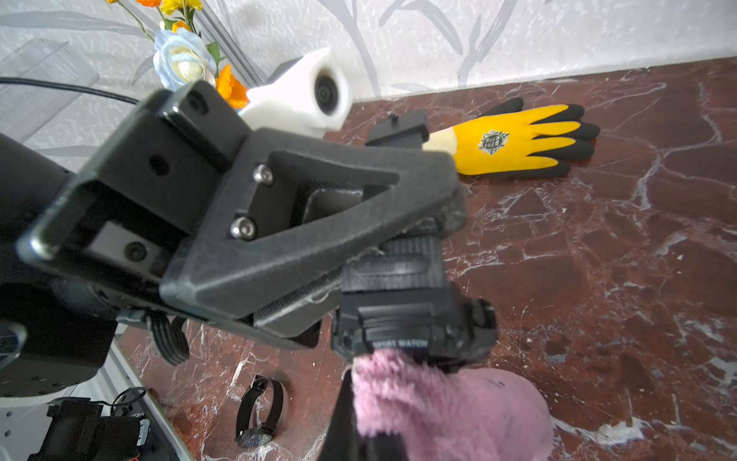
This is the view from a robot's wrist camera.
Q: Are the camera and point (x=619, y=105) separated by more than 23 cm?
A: yep
